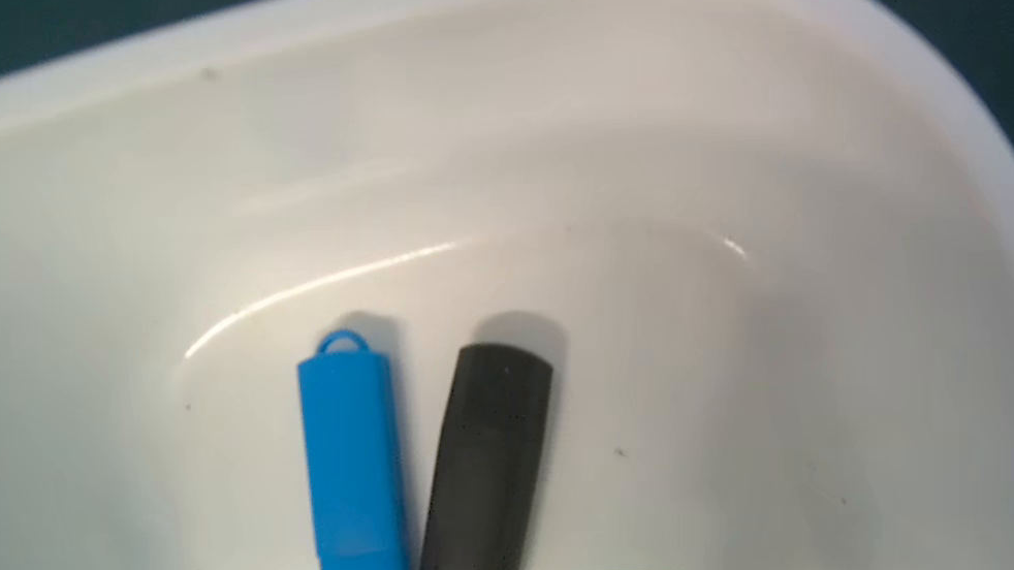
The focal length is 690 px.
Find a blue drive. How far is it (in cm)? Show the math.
Pixel: (346, 378)
Edge pixels: (310, 487), (399, 479)
Size in the image = √((399 - 310)² + (487 - 479)²) = 89 px
True size ≈ 1.7 cm
Depth = focal length · true size / size in the image = 690 · 1.7 / 89 = 13.2 cm
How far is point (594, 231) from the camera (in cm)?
14.1
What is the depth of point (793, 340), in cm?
14.0
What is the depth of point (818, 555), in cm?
14.2
